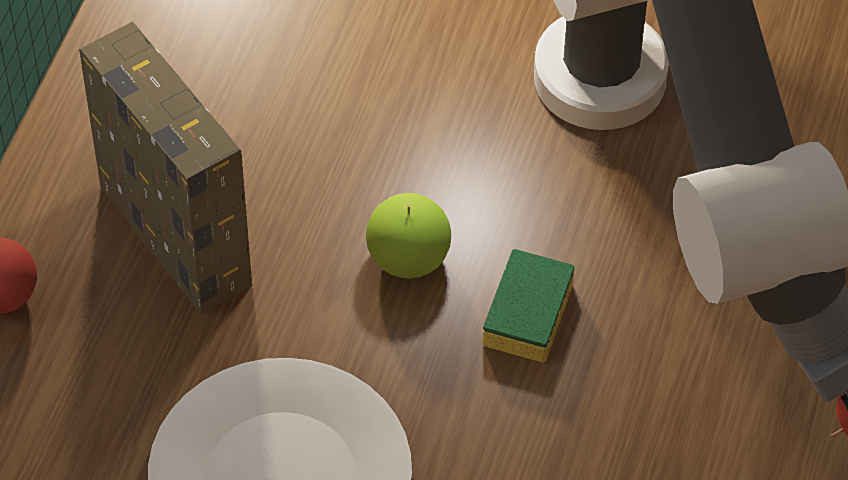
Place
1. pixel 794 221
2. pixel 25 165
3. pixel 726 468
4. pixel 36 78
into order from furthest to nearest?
pixel 36 78
pixel 25 165
pixel 726 468
pixel 794 221

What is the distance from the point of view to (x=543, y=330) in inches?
93.74

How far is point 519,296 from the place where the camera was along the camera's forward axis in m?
2.402

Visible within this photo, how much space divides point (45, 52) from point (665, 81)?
1.014 meters

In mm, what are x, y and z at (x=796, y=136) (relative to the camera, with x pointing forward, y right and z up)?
(2546, 351, 98)

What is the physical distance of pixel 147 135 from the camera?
229.1 cm

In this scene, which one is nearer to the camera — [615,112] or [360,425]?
[360,425]

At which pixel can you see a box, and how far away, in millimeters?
[168, 166], 2284 millimeters

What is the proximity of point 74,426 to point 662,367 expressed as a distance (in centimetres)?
52.1

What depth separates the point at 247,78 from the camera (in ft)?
8.472

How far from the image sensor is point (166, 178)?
2306 mm

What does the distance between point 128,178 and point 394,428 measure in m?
0.330

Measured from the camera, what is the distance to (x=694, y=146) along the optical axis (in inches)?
78.88

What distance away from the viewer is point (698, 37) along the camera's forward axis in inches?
79.27

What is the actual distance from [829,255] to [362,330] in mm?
582

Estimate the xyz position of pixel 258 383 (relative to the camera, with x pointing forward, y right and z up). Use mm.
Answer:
(2369, -145, -126)

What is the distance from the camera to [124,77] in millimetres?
2321
